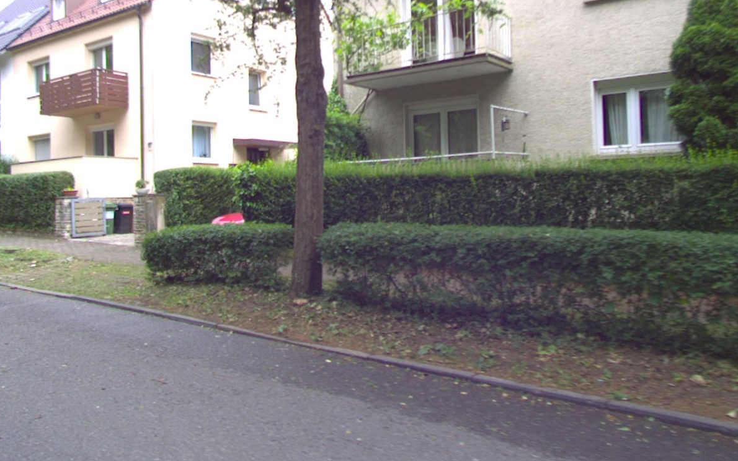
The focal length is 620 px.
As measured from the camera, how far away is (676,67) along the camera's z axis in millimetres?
10034

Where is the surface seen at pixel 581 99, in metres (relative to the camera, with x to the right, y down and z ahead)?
(4.00, -2.42, 11.76)

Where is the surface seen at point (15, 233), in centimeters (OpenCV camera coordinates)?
(-1070, 12, 1823)

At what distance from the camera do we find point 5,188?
59.1 feet

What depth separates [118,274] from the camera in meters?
10.3

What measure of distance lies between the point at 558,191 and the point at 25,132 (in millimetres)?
21659

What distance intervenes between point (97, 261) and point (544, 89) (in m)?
9.37

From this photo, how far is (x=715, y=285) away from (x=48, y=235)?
56.1 feet

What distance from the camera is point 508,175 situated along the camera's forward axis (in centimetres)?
948

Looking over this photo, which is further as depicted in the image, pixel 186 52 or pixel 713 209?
pixel 186 52

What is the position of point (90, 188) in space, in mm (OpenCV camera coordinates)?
(-8314, -1231, 17982)

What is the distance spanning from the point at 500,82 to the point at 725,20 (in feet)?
13.6

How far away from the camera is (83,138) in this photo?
21.1 m

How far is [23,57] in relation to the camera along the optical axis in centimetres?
2325

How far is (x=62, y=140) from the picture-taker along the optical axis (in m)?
21.8

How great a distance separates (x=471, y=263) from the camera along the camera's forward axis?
5.96 m

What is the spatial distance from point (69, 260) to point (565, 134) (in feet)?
32.5

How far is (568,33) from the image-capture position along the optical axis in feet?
38.7

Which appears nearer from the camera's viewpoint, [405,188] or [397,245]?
[397,245]

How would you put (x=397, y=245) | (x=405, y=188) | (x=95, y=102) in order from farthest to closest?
1. (x=95, y=102)
2. (x=405, y=188)
3. (x=397, y=245)

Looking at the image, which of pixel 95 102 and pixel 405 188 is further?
pixel 95 102

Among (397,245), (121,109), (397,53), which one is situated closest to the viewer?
(397,245)

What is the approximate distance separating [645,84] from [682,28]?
1.09 meters
